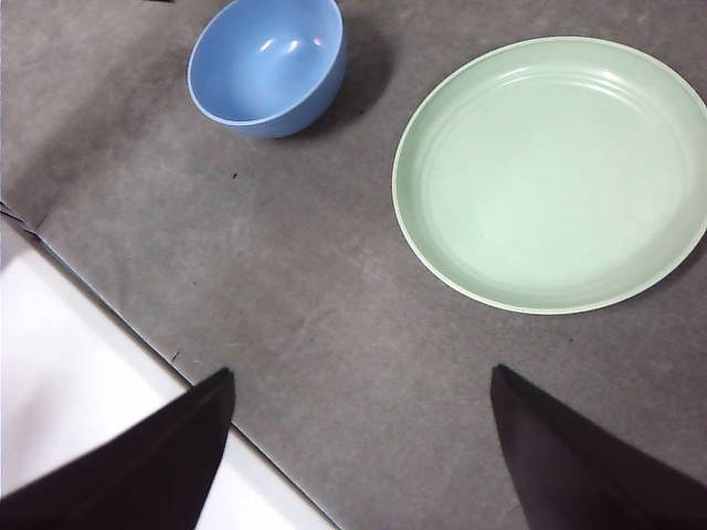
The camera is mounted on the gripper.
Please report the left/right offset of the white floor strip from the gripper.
left 22.9 centimeters
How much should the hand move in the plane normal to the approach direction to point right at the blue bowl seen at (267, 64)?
left 8.7 centimeters, up 7.6 centimeters
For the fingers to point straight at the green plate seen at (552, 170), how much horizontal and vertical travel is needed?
right 13.2 centimeters, up 0.7 centimeters
